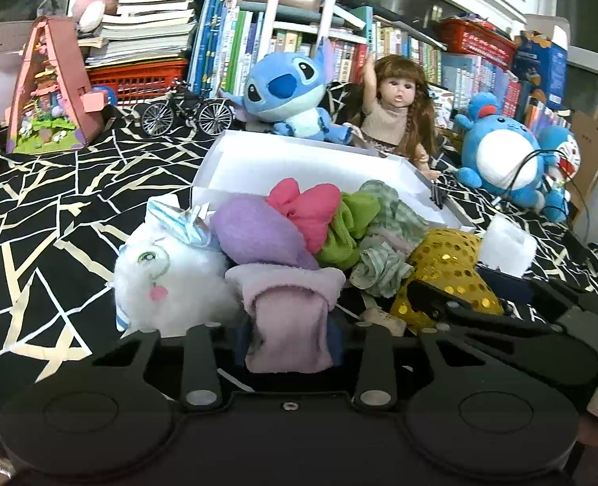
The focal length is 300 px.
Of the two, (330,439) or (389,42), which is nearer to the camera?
(330,439)

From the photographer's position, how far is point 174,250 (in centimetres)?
17.0

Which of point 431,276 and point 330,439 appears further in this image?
point 431,276

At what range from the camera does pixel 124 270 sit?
0.15 m

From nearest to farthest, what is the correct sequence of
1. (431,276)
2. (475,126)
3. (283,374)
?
(283,374) → (431,276) → (475,126)

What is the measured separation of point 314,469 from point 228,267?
149mm

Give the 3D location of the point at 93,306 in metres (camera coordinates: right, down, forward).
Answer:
(-0.136, 0.043, 0.160)

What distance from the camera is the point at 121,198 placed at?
0.904 ft

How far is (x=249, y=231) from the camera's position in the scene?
162mm

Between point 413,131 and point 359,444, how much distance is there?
589mm

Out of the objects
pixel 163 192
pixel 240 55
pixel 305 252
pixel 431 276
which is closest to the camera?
pixel 305 252

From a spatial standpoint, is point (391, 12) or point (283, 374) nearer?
point (283, 374)

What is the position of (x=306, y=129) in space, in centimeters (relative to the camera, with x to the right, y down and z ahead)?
(1.3, -20.1, 50.0)

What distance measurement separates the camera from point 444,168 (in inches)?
23.47

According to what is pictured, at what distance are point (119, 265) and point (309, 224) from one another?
0.12m

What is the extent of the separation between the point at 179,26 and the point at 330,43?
11.57 inches

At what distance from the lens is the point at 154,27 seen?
39.9cm

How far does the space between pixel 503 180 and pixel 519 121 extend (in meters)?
0.35

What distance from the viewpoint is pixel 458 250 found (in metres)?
0.22

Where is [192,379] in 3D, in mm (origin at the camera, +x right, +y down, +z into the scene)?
(-26, 33, 64)

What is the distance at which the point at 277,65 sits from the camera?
0.43 meters

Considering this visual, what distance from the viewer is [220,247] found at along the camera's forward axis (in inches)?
6.66

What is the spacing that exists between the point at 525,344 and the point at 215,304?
15.6cm
